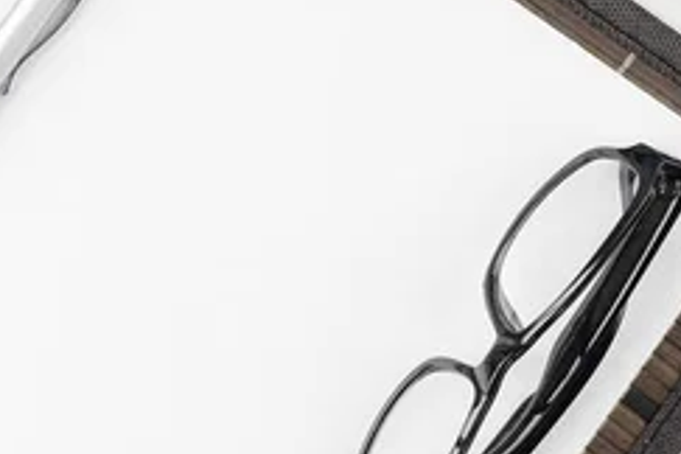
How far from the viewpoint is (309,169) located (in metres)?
0.52

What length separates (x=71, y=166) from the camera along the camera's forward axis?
521 millimetres

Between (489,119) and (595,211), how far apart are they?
0.16 ft

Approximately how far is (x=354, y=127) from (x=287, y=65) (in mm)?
32

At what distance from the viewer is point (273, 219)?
518 mm

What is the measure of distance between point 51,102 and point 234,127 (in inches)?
2.5

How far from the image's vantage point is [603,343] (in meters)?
0.51

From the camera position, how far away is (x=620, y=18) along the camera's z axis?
53cm

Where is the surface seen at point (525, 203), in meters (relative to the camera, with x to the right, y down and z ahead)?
(0.07, -0.01, 0.51)

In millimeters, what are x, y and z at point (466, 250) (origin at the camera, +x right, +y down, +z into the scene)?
(45, 9, 517)

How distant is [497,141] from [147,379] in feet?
0.48

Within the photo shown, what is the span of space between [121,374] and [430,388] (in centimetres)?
11

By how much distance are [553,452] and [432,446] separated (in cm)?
4

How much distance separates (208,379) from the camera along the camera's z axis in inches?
20.6

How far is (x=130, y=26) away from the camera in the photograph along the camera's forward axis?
0.52 m

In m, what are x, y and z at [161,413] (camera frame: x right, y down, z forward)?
(-0.06, 0.06, 0.52)

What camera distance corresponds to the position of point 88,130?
1.70ft

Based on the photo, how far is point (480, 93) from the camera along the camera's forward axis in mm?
512
